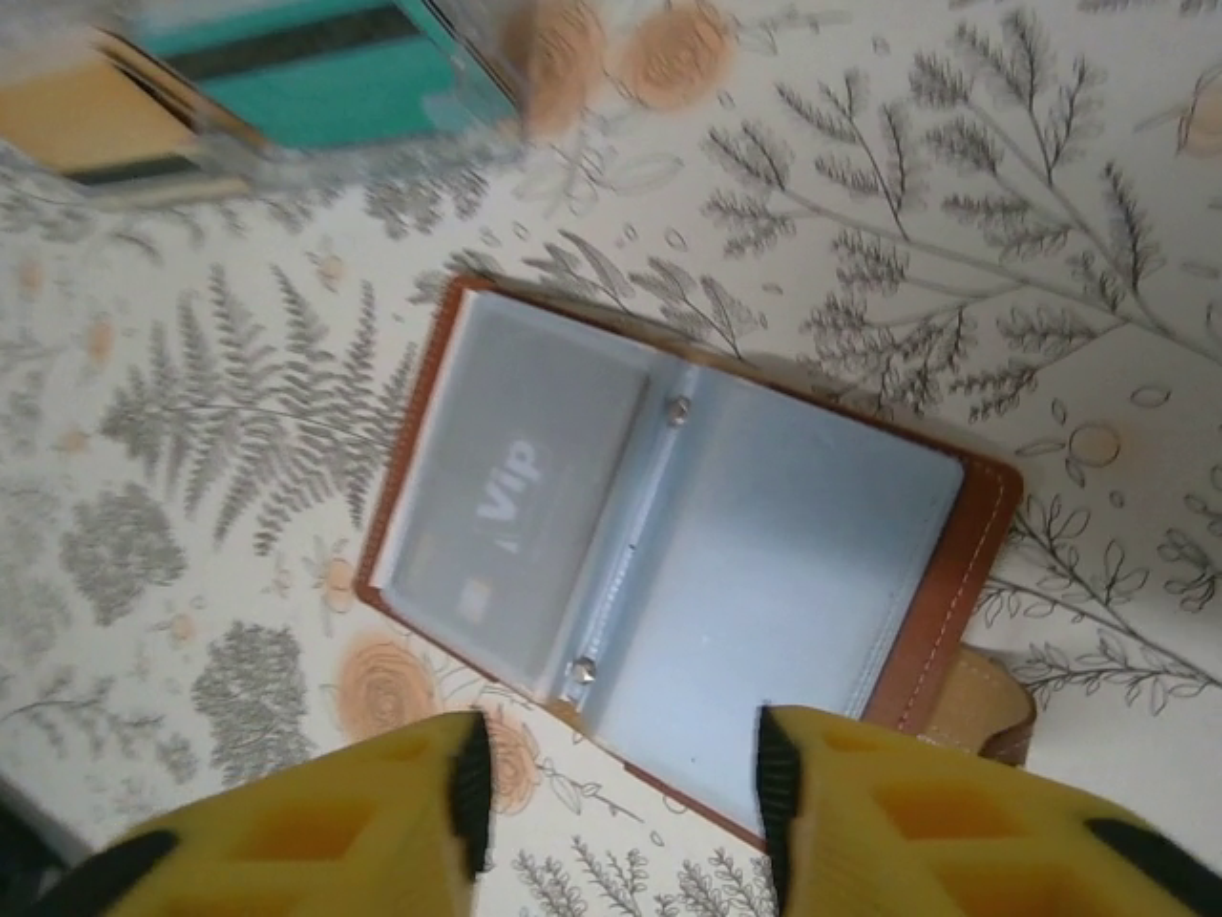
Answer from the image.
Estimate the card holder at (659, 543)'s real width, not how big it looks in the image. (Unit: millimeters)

99 mm

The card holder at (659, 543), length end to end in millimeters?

156 mm

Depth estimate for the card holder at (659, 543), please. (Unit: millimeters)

182 mm

